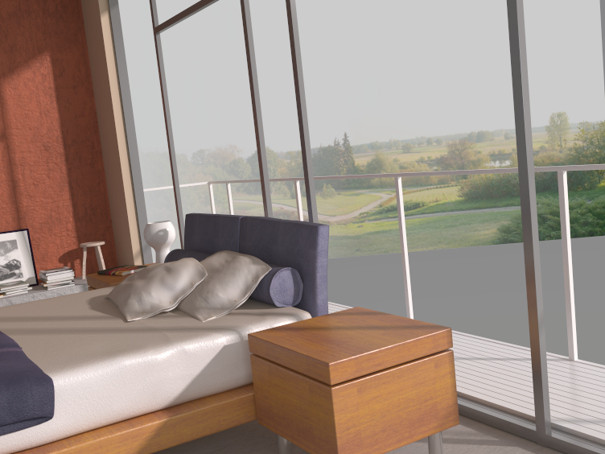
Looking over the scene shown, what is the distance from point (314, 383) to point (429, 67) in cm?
2133

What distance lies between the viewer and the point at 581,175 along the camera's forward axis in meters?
22.4

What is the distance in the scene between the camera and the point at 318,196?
23754mm

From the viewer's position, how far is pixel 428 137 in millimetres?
22961

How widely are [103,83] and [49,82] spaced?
56cm

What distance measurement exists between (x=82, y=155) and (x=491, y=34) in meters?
17.9

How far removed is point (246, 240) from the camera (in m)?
3.96

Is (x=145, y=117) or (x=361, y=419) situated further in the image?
(x=145, y=117)

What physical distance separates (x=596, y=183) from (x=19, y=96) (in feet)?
64.0

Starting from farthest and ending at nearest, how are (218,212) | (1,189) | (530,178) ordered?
(218,212) > (1,189) > (530,178)

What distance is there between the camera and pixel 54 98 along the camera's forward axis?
7125 mm

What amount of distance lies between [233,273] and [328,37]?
2063 cm

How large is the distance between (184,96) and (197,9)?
1930 cm

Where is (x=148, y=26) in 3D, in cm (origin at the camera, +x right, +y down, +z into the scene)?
(-508, -661, 2397)

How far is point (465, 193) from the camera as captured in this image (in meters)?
23.0

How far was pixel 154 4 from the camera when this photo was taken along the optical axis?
235 inches

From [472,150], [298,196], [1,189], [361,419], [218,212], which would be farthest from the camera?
[218,212]

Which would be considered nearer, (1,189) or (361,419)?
(361,419)

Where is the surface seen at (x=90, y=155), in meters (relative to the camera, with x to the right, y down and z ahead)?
(-2.13, -0.72, 7.32)

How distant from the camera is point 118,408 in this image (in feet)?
9.16

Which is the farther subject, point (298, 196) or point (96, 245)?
point (96, 245)

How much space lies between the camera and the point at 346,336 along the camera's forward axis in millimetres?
2746

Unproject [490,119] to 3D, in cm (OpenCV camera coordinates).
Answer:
(600, -343, 2259)
